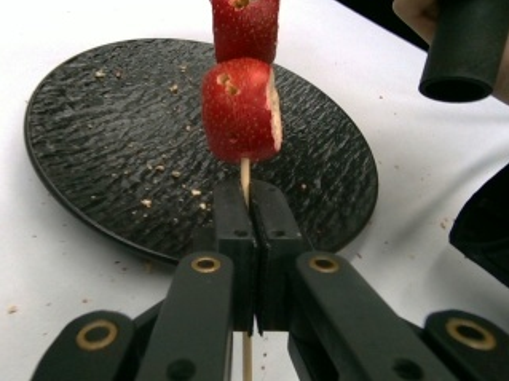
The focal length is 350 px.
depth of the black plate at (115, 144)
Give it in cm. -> ~19.6 centimetres
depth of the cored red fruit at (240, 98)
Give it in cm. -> ~8.9 centimetres
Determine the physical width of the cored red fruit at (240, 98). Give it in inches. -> ~0.8 inches
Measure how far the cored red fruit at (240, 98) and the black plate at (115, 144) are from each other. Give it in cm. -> ~12.3 centimetres
